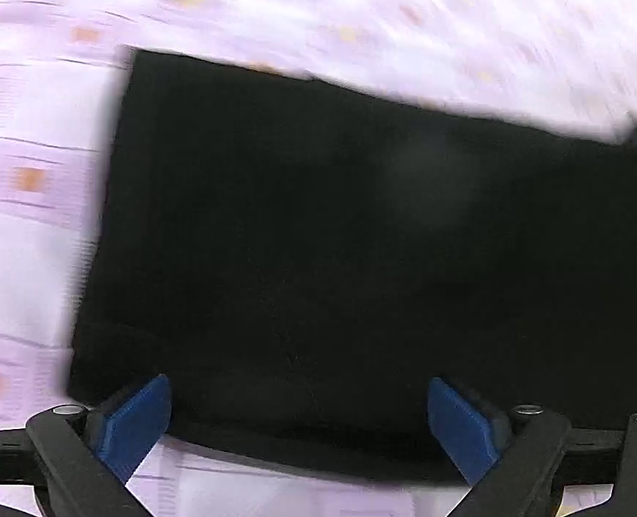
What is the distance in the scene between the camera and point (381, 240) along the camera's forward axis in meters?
0.220

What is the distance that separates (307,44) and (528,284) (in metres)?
0.177

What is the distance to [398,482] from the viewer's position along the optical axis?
0.185 m

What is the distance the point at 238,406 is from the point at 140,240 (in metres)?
0.071

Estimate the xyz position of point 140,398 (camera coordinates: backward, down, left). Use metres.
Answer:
(-0.117, 0.032, 0.041)

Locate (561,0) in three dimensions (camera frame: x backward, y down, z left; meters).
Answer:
(-0.412, -0.231, -0.219)

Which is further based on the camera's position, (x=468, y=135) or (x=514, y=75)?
(x=514, y=75)

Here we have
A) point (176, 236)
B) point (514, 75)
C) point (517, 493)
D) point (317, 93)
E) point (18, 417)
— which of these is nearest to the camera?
point (517, 493)

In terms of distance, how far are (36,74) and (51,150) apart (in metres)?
0.056

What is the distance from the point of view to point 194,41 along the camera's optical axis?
0.892 ft

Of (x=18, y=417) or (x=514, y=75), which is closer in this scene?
(x=18, y=417)

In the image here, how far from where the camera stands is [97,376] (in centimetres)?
17.2

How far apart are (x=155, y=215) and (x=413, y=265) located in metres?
0.105

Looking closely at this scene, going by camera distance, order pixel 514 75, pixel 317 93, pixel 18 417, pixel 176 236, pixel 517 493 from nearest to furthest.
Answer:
1. pixel 517 493
2. pixel 18 417
3. pixel 176 236
4. pixel 317 93
5. pixel 514 75

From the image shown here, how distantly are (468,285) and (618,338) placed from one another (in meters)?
0.091

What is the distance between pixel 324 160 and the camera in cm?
23.0

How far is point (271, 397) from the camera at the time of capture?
0.608ft

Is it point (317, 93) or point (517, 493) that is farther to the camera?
point (317, 93)

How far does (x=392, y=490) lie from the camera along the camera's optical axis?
0.601 ft

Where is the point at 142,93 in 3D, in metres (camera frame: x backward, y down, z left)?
(-0.228, -0.075, 0.079)

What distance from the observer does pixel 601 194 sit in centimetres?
27.3

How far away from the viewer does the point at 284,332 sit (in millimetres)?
195

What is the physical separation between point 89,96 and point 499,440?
229 mm
